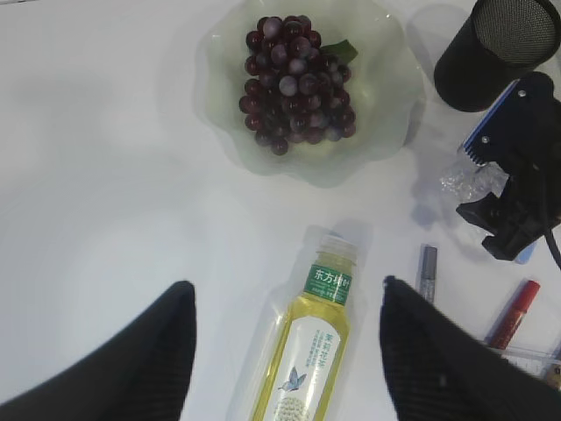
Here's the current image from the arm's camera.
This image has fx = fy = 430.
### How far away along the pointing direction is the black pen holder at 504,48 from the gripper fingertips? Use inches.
~12.6in

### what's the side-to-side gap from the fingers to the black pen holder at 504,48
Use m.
0.200m right

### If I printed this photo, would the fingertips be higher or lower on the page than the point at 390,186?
lower

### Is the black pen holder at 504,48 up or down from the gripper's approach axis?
up

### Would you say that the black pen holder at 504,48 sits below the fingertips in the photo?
no

